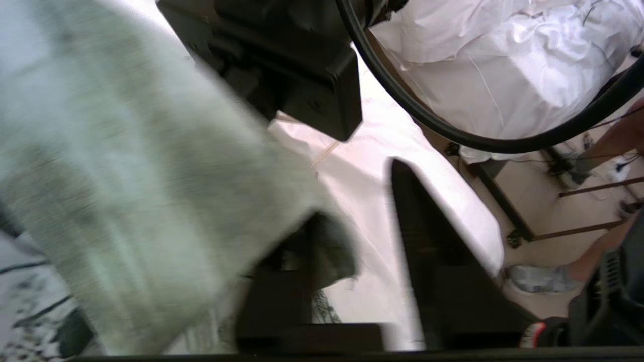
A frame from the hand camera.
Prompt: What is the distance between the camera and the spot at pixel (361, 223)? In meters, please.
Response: 0.369

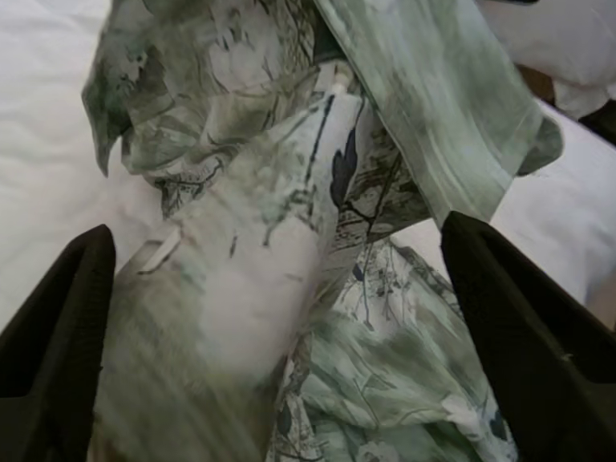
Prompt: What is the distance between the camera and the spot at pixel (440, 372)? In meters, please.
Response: 0.403

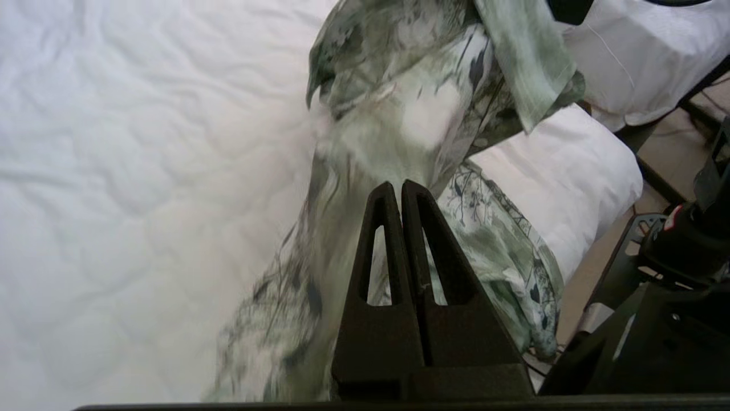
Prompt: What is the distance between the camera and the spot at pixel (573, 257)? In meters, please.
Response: 0.517

